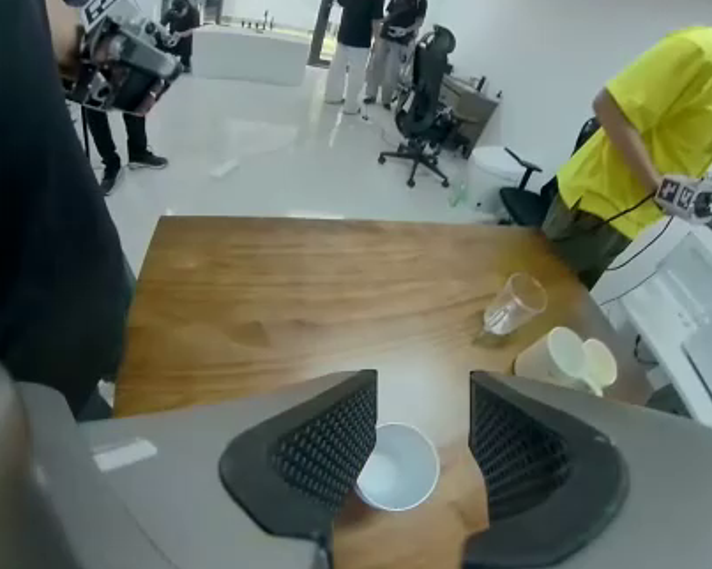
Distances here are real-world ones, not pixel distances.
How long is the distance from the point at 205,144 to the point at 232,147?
0.22 metres

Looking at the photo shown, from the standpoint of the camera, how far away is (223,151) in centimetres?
181.9

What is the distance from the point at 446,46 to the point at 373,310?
182.1 centimetres

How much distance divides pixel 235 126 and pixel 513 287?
2539 millimetres

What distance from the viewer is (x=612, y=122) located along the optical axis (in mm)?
381

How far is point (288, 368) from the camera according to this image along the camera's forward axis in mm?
355

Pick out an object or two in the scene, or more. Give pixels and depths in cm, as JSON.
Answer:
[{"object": "cup", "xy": [396, 470], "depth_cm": 26.9}, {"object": "yellow shirt", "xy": [658, 135], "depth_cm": 32.8}]

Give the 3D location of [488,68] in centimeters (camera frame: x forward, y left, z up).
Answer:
(210.0, -138.3, 241.3)

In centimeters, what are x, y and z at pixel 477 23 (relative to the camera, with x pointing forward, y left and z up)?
(207.5, -134.0, 320.2)

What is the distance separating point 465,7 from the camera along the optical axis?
2.19 metres

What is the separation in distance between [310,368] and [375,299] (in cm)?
15.2

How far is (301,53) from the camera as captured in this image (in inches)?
100.59

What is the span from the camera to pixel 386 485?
26.3 centimetres

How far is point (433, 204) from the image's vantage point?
196.9 cm

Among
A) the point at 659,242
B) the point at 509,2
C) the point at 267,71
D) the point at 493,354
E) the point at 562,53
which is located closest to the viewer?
the point at 493,354

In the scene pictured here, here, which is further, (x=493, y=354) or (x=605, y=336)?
(x=605, y=336)

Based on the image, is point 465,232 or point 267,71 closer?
point 465,232

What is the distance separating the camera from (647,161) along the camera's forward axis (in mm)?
356
